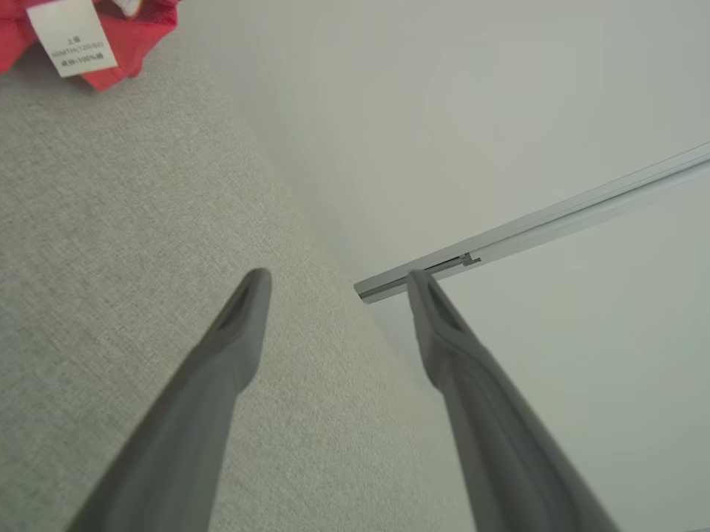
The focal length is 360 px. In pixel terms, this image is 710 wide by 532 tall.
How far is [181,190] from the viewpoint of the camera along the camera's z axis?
0.236 metres

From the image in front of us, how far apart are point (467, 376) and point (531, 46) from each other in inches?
25.25

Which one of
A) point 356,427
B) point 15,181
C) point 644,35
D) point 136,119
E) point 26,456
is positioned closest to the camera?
point 26,456

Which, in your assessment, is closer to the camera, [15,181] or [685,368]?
[15,181]

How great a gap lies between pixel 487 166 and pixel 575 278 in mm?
298

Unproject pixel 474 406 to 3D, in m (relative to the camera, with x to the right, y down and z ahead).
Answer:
(0.022, 0.026, 0.069)

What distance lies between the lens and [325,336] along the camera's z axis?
0.328 m

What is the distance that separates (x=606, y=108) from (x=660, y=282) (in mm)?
364

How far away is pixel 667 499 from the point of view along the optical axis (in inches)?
37.85

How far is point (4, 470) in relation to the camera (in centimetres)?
11.5

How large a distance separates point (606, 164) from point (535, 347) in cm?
40.6

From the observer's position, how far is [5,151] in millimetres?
148

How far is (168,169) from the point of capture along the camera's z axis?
0.232m

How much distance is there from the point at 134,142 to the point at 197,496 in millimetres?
220

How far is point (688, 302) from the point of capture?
2.302 feet

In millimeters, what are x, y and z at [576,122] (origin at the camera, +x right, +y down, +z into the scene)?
(363, -236, 582)

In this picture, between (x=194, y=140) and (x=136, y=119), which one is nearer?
(x=136, y=119)

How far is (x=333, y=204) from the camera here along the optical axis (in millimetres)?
705

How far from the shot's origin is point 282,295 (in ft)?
0.957

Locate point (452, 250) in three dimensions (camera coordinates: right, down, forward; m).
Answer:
(0.196, -0.031, 0.726)

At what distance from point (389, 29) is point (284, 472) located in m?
0.609

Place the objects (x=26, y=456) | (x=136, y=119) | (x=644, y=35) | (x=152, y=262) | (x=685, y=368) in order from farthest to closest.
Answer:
(x=685, y=368) > (x=644, y=35) > (x=136, y=119) > (x=152, y=262) > (x=26, y=456)
